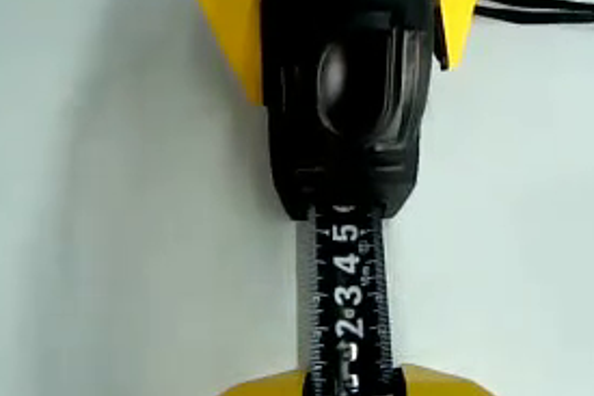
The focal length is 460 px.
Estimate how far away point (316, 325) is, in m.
0.12
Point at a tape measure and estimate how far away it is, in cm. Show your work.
Pixel: (346, 308)
Opposite edges: (305, 307), (386, 301)
Size in pixels = √((386 − 305)² + (307 − 301)²) = 81 px
True size ≈ 2.3 cm
Distance from the camera = focal length × true size / size in pixels = 460 × 2.3 / 81 = 13.1 cm
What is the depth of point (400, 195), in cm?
13.3
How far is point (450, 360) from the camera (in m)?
0.13
